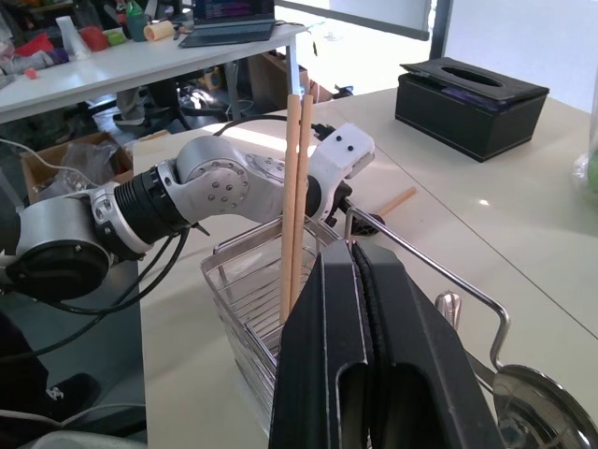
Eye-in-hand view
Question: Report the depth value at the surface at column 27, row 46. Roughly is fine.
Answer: The depth at the surface at column 27, row 46 is 1.22 meters.

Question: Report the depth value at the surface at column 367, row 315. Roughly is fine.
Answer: The depth at the surface at column 367, row 315 is 0.07 meters.

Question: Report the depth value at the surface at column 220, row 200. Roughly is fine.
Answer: The depth at the surface at column 220, row 200 is 0.31 meters.

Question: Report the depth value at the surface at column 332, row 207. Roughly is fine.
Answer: The depth at the surface at column 332, row 207 is 0.39 meters.

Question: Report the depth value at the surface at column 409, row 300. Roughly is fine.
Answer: The depth at the surface at column 409, row 300 is 0.07 meters.

